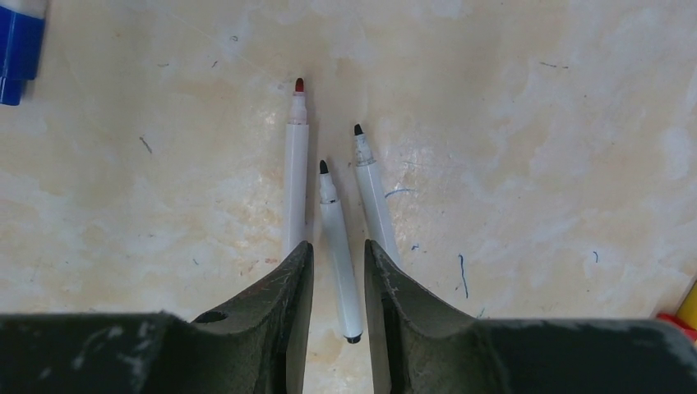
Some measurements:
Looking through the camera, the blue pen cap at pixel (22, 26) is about 4.7 inches away.
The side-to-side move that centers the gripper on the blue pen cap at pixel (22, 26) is 4.2 inches left.
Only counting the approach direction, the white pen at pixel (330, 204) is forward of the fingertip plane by 0.6 inches.
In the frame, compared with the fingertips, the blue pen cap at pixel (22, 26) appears higher.
